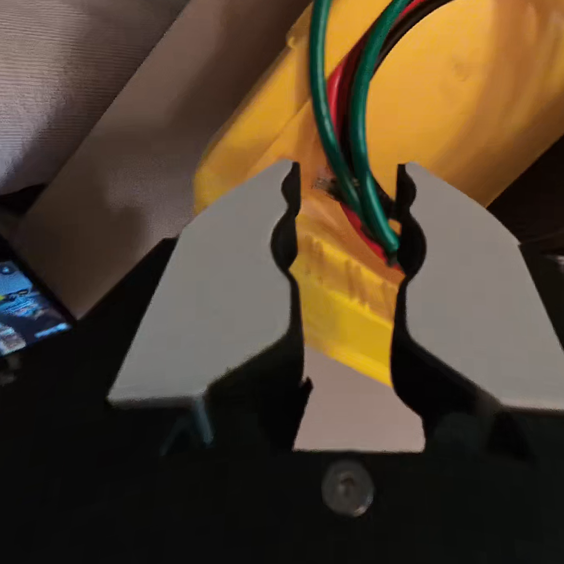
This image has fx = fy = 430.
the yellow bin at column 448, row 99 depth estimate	19.2 cm
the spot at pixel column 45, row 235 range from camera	24.6 cm
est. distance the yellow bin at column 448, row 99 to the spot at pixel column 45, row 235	22.0 cm
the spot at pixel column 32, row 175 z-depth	35.7 cm
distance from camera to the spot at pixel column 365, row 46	14.0 cm
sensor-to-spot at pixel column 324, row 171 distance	20.6 cm
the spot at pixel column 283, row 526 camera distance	5.5 cm
